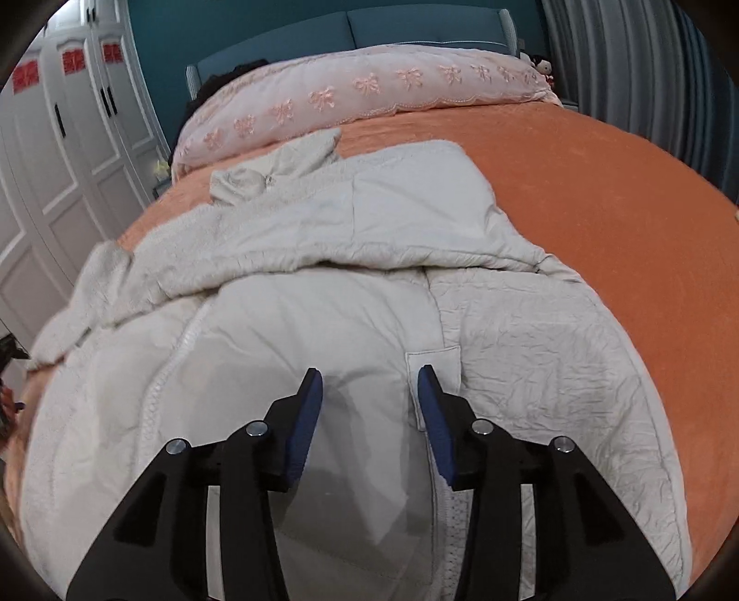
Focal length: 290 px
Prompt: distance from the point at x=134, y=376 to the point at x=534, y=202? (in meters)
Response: 0.392 m

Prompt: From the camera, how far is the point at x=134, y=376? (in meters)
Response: 0.131 m

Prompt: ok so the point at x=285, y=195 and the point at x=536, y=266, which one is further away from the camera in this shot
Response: The point at x=285, y=195

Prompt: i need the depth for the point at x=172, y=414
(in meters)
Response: 0.111 m

